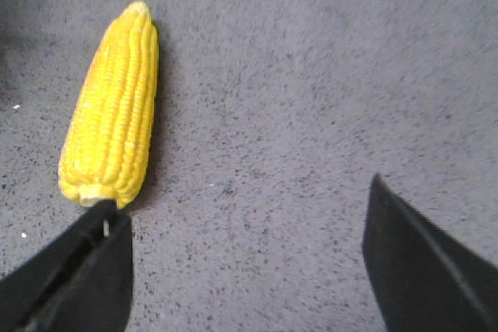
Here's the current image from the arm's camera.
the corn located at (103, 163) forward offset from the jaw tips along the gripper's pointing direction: 5.7 inches.
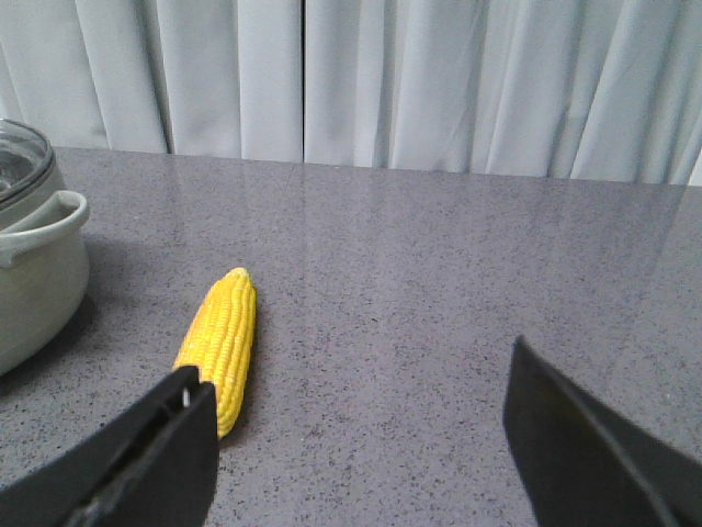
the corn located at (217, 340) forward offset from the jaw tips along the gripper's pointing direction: 9.3 inches.
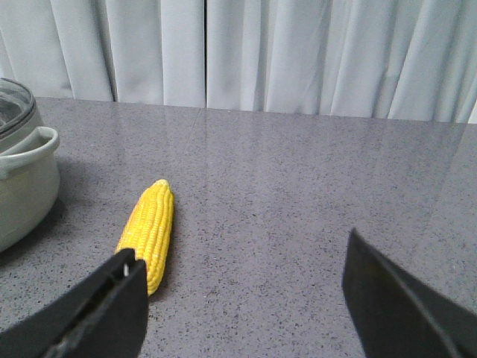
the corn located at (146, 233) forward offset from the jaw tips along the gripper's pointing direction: 9.0 inches.
